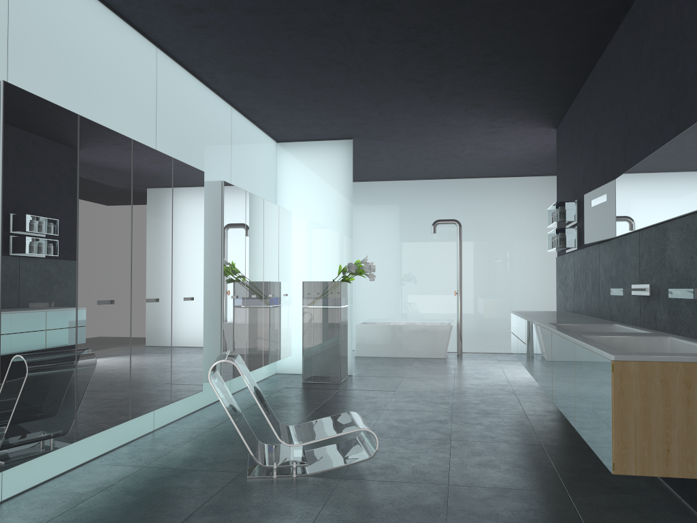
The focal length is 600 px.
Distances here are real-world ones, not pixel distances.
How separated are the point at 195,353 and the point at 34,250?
2.44m

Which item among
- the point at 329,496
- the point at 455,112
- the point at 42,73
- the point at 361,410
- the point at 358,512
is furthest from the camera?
the point at 455,112

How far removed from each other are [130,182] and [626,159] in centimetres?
420

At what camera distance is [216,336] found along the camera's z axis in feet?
21.6

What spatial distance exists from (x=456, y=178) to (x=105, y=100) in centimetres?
918

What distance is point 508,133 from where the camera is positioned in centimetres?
932

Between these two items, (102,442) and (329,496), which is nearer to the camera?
(329,496)

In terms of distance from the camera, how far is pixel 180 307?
5.57m

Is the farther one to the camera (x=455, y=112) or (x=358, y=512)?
(x=455, y=112)

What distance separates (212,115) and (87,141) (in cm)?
327

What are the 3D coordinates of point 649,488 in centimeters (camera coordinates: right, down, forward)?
(210, 149, 421)

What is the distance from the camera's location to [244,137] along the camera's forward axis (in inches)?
330

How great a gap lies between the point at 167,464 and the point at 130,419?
0.46 m

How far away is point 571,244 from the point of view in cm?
748

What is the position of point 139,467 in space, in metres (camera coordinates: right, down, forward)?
(-1.63, 1.50, 4.69)

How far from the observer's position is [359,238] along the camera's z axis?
1350 cm

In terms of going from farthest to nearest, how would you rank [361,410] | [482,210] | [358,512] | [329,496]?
[482,210]
[361,410]
[329,496]
[358,512]

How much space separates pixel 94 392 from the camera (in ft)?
14.0

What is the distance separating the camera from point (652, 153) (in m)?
4.47

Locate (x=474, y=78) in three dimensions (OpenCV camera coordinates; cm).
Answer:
(143, -224, 689)

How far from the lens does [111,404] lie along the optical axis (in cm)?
447

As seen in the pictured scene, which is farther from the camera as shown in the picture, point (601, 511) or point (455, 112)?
point (455, 112)

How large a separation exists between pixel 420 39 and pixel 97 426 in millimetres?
4429
